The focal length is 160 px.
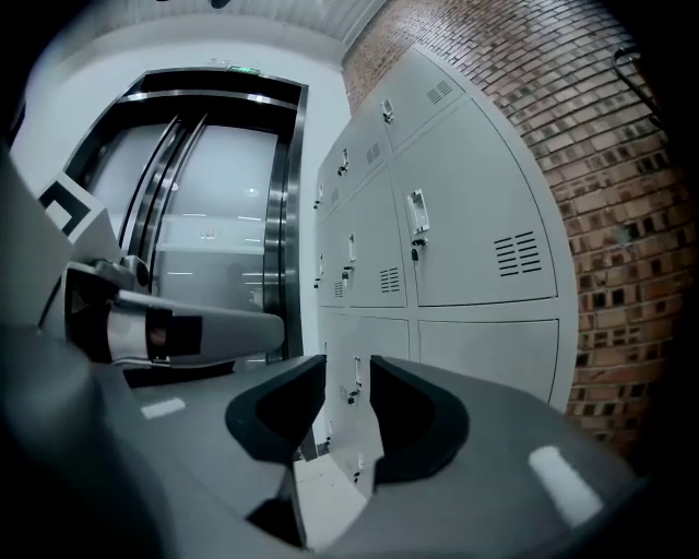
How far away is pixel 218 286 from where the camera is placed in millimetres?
802

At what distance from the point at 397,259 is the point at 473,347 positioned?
25.9cm

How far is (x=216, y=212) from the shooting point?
2.767 feet

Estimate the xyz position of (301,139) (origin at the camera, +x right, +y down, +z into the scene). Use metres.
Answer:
(-0.356, -1.030, 0.998)

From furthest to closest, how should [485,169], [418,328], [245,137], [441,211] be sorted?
[245,137]
[418,328]
[441,211]
[485,169]

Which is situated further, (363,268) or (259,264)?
(259,264)

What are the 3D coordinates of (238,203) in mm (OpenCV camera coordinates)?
(-738, -487, 924)

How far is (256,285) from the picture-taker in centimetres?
91.2

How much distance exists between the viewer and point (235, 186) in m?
0.923

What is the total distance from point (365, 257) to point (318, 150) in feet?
3.545

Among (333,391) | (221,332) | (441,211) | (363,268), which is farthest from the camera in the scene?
(333,391)

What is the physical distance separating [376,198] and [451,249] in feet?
0.971

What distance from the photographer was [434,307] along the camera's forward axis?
31.3 cm

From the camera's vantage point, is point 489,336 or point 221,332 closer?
point 221,332

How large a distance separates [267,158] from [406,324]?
1.492 meters

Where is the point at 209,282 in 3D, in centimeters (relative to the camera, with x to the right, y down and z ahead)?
(-80.1, 3.2, 77.5)

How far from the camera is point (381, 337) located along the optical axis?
44.3cm

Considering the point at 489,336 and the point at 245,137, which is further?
the point at 245,137

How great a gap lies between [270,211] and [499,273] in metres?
1.210

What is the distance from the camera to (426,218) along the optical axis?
1.090 feet

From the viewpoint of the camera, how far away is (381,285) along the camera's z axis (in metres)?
0.453

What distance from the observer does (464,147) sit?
0.239 metres

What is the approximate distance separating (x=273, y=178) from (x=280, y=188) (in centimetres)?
10.1
